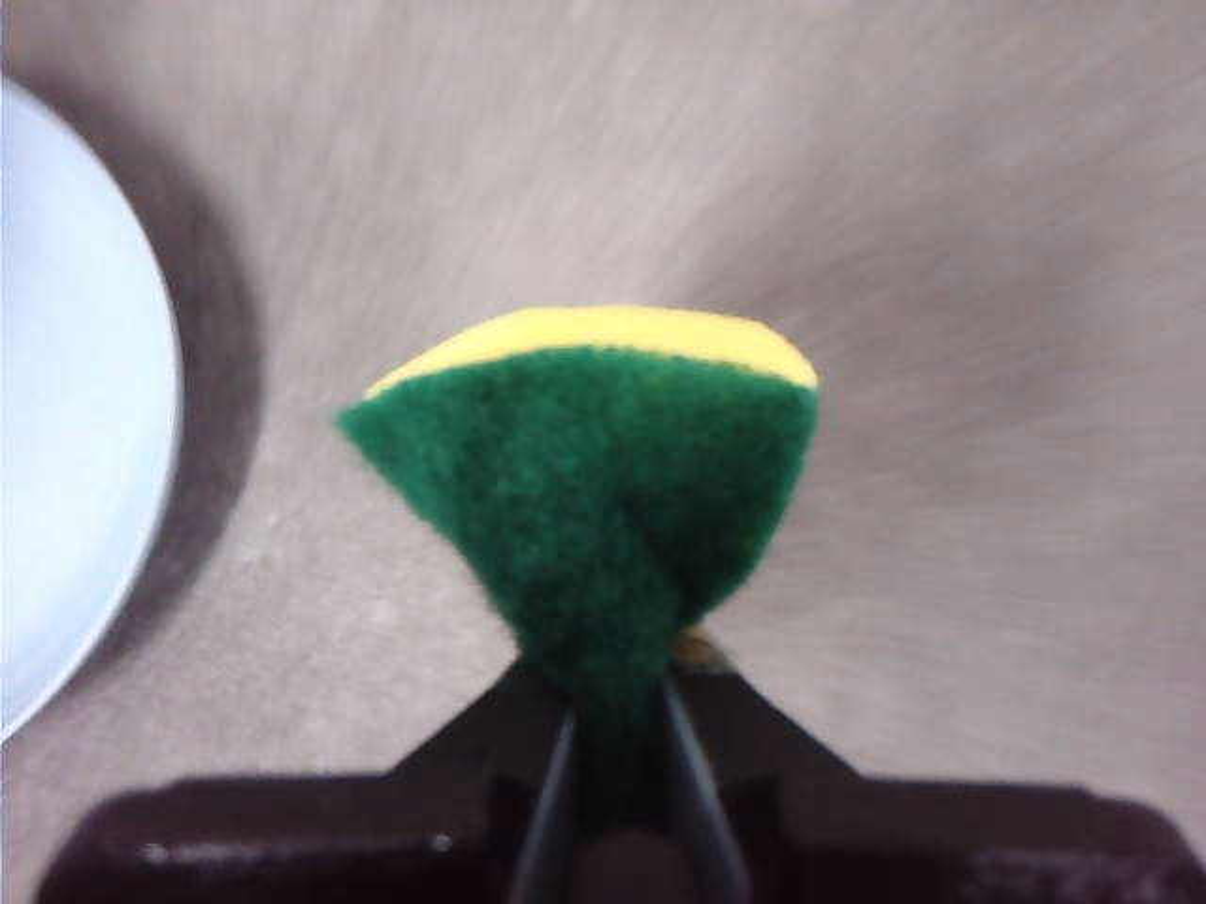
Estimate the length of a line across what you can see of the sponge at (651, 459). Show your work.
Real span ≈ 4.7 cm
Edge pixels: (485, 586), (793, 351)
Apparent span = sqrt((793 - 485)^2 + (586 - 351)^2) = 387 px
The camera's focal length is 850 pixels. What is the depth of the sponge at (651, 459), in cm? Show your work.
Distance = focal length * real span / apparent span = 850 * 4.7 / 387 = 10.3 cm
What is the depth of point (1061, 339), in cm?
23.8
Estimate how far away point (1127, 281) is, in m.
0.241
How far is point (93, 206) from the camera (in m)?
0.219
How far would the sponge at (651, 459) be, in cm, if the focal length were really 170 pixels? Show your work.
Distance = focal length * real span / apparent span = 170 * 4.7 / 387 = 2.1 cm
